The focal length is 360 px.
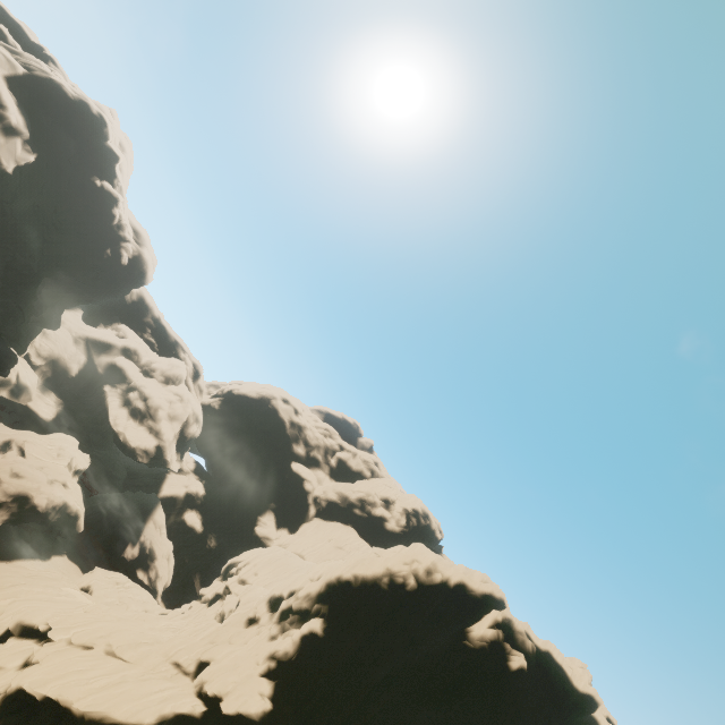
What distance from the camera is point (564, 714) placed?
1208 inches

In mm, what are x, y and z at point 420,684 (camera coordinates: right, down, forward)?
(4220, 23310, 26219)

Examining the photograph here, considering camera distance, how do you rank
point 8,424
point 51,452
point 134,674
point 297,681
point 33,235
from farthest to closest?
point 8,424
point 51,452
point 33,235
point 297,681
point 134,674

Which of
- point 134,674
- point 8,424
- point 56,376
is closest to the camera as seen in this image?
point 134,674

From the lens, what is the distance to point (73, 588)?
43.0 m

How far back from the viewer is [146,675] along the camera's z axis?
25609 millimetres

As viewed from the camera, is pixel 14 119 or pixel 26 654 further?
pixel 14 119

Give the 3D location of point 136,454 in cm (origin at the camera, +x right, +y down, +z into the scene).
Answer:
(-4255, 1738, 6825)

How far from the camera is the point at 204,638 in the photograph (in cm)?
3175

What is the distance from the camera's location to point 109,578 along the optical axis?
46.9 meters

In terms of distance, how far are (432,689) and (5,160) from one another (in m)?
68.1

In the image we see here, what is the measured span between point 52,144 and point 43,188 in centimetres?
608

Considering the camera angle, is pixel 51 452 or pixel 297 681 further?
pixel 51 452

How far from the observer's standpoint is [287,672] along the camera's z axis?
90.8 ft

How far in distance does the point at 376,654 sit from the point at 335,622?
13.3 ft

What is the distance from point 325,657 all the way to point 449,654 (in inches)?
367

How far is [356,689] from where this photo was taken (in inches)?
1093

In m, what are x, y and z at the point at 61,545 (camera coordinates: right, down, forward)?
(-44.10, 26.83, 53.16)

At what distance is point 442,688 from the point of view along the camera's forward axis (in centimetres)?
2548

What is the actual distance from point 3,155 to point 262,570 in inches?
2324

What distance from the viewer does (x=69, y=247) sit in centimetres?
5541

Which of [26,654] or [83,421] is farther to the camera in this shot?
[83,421]

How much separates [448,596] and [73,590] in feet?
138
